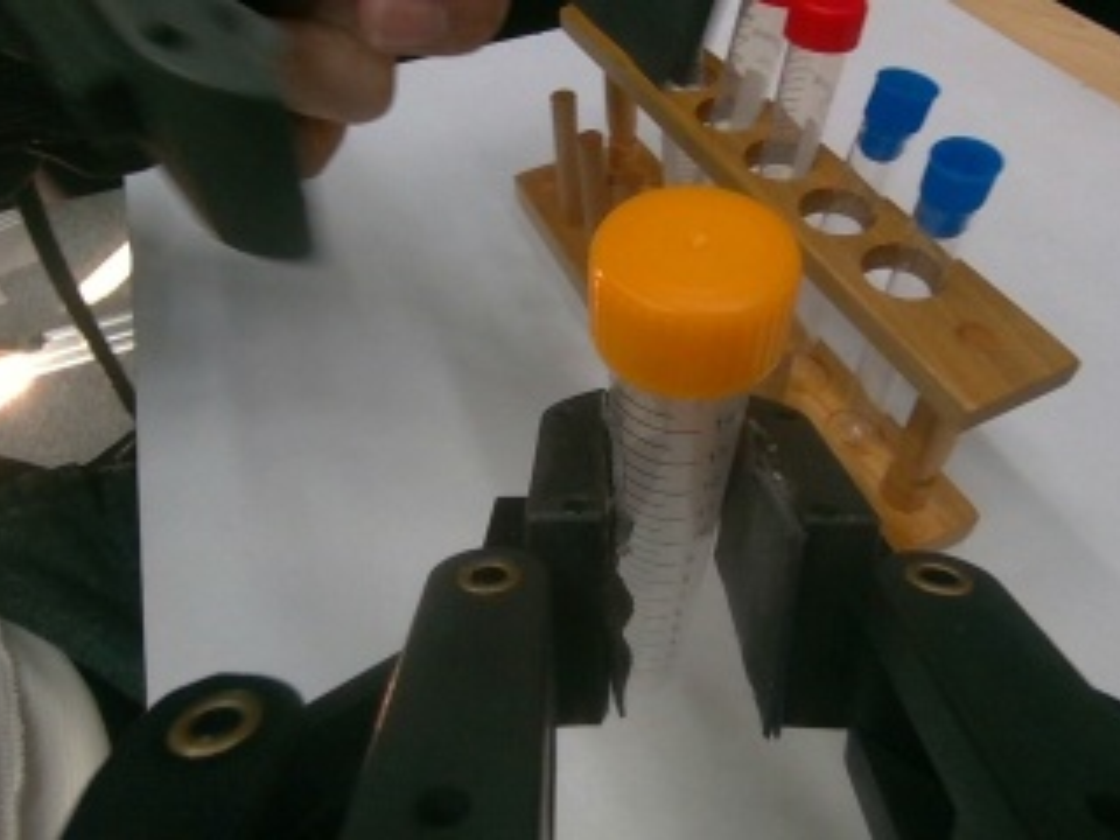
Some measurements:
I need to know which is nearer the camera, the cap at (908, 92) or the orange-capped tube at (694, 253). the orange-capped tube
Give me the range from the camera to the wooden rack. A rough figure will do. 18 centimetres
